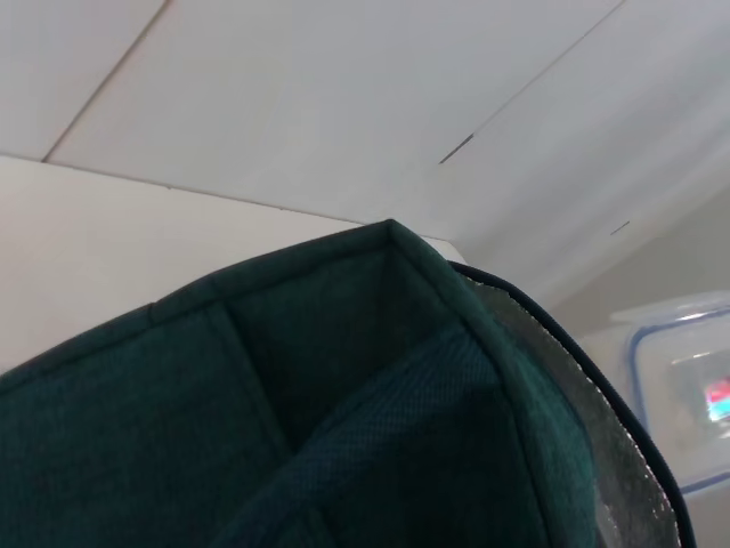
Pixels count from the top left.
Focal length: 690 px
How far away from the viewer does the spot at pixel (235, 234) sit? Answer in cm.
Roughly 54.4 cm
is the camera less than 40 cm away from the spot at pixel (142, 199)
No
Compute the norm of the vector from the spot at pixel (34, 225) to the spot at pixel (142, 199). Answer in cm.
Roughly 9.5 cm
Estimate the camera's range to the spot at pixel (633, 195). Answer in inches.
Roughly 45.1 in
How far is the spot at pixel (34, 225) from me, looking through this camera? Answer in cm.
Roughly 39.5 cm
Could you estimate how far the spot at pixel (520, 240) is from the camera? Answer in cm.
Roughly 104.9 cm
